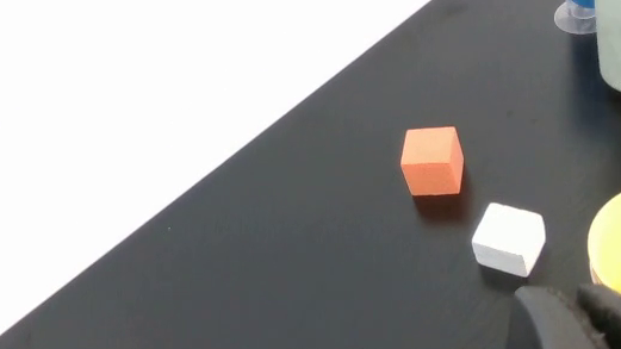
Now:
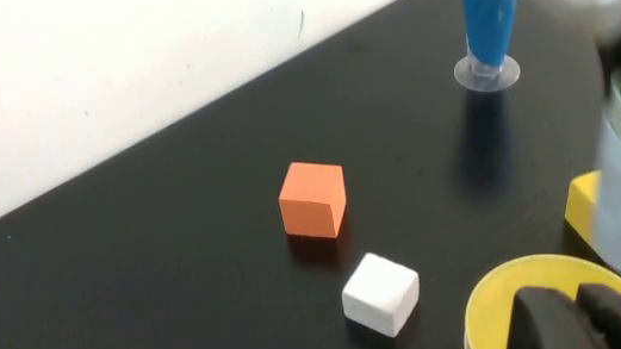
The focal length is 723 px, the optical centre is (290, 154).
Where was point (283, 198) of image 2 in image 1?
[404, 163]
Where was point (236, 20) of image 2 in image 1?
[335, 6]
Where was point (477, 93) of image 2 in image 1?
[580, 36]
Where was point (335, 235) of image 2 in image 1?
[458, 190]
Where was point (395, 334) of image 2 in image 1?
[527, 273]
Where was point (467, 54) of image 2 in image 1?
[565, 0]
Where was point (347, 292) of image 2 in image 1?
[476, 241]
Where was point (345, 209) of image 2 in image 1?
[463, 165]
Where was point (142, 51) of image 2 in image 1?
[255, 50]
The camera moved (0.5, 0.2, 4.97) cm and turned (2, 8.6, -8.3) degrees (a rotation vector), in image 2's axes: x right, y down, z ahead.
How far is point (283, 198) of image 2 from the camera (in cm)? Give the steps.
Match in image 1: (404, 163)
Lens distortion: small
Without the rotation = (404, 163) rotated by (-2, -8.6, 8.3) degrees = (291, 196)
Shift in x = 291 - 283 = 8 px, too small to triangulate
Depth by eye ≈ 47.8 cm
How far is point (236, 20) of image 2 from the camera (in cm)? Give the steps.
Match in image 1: (335, 6)
Lens distortion: small
Without the rotation = (335, 6) rotated by (-2, -8.6, 8.3) degrees = (246, 32)
Shift in y = 32 - 20 = 12 px
Pixels from centre = 32 - 154 = -122 px
Depth = (focal length * move down - pixels from centre * move ahead) / shift = (723 * 0.2 - (-122) * 4.97) / 12 = (144.6 - (-606.34)) / 12 = 750.94 / 12 = 62.6 cm
